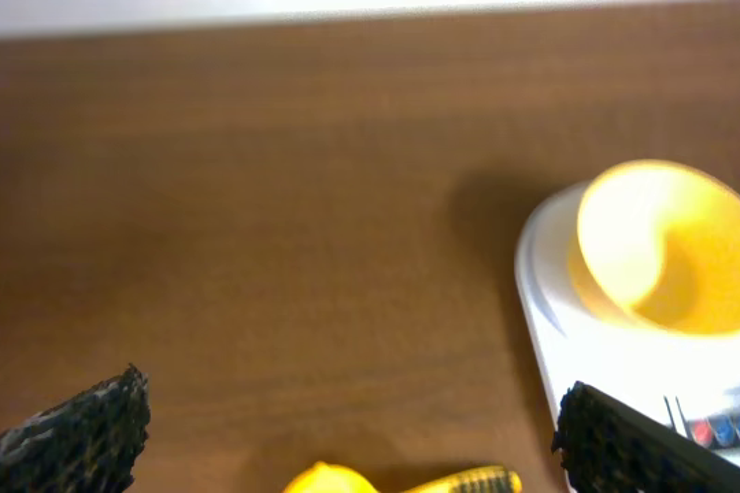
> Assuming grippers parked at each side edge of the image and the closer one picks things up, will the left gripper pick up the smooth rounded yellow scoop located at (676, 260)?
No.
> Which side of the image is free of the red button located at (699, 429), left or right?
Left.
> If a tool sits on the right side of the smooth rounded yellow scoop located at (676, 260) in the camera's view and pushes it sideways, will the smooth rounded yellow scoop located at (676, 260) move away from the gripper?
No.
